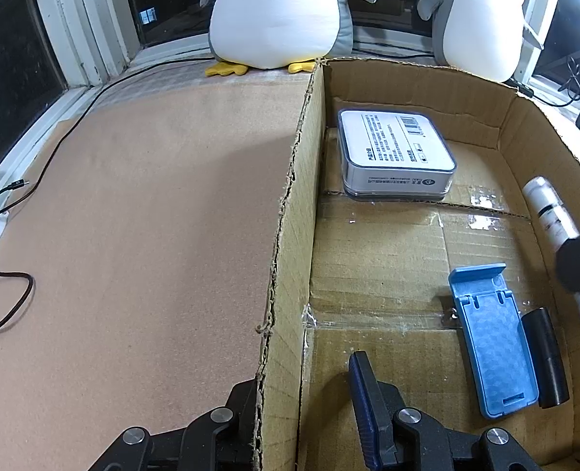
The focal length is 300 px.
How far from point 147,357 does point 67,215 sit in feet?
0.553

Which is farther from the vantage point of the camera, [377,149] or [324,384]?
[377,149]

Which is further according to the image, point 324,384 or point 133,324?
point 133,324

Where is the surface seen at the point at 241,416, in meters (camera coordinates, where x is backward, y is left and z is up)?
(-0.074, 0.015, -0.052)

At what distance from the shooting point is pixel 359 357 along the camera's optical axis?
0.107 metres

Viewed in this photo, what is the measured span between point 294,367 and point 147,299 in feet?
0.329

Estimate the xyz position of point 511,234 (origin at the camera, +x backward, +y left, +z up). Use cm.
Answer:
(-15.7, -14.5, 0.6)

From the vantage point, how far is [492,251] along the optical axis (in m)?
0.151

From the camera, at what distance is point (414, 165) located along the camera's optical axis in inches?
6.14

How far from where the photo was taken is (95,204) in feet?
0.699

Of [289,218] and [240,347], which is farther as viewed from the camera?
[240,347]

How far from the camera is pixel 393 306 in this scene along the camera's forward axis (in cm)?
13.7

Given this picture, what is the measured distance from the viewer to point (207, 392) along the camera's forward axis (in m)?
0.124

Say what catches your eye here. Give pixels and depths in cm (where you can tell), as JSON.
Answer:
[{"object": "white tin", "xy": [396, 154], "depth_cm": 16.2}, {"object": "blue phone stand", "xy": [492, 338], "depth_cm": 11.2}, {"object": "black cylinder", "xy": [545, 357], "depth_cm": 9.5}, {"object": "lighter", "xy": [555, 222], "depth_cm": 7.6}, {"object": "cardboard box", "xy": [294, 222]}]

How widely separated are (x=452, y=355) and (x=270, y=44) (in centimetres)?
34.3

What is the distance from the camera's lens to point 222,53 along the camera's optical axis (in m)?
0.316

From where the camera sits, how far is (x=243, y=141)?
0.764ft

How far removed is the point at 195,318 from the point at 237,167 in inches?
4.51
